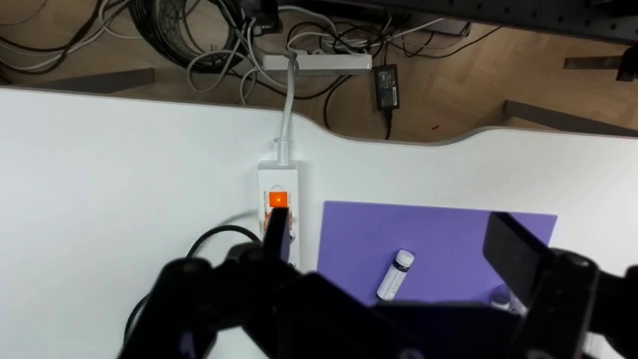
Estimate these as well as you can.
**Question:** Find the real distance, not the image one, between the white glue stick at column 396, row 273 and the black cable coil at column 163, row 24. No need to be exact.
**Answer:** 100 cm

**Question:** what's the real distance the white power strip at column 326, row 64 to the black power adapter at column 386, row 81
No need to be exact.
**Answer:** 19 cm

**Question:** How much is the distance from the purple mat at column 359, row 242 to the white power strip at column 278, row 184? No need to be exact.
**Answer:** 15 cm

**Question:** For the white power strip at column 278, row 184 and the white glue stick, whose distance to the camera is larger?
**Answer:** the white glue stick

